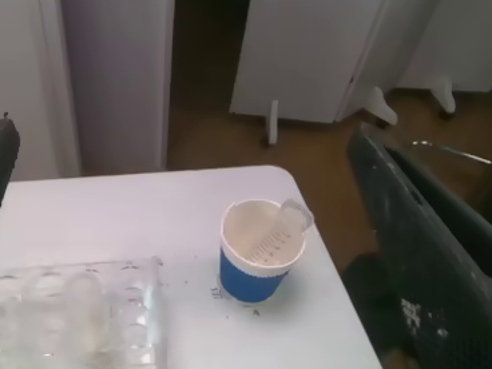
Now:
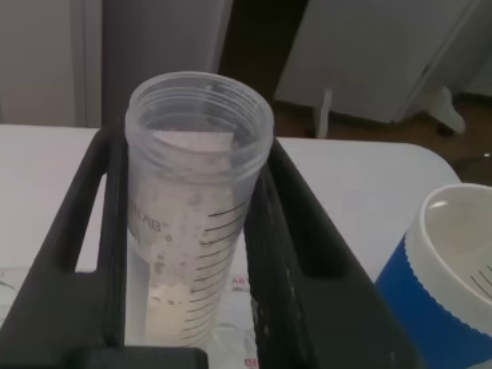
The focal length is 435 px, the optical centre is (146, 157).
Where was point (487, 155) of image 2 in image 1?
[415, 143]
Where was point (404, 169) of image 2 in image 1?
[261, 186]
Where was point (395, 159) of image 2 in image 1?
[255, 180]
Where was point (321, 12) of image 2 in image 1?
[257, 38]
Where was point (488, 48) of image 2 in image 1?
[409, 49]
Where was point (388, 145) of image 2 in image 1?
[252, 170]
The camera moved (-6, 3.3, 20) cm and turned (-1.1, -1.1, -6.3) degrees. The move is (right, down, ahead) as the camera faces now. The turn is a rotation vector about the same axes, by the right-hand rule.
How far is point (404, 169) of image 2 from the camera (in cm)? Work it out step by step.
Match in image 1: (261, 186)
Lens distortion: small
With the camera's turn undone = (261, 186) rotated by (1.1, 1.1, 6.3) degrees = (266, 191)
Parallax in x = 266 - 404 = -138 px
Pixels from centre = 266 - 146 = 120 px
Depth = (focal length × move right - pixels from centre × move ahead) / parallax = (435 × (-6) - 120 × 20) / (-138) = (-2610 - 2400) / (-138) = -5010 / (-138) = 36.3 cm
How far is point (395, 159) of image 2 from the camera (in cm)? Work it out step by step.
Match in image 1: (255, 180)
Lens distortion: small
With the camera's turn undone = (255, 180) rotated by (1.1, 1.1, 6.3) degrees = (261, 184)
Parallax in x = 261 - 395 = -134 px
Pixels from centre = 261 - 146 = 115 px
Depth = (focal length × move right - pixels from centre × move ahead) / parallax = (435 × (-6) - 115 × 20) / (-134) = (-2610 - 2300) / (-134) = -4910 / (-134) = 36.6 cm
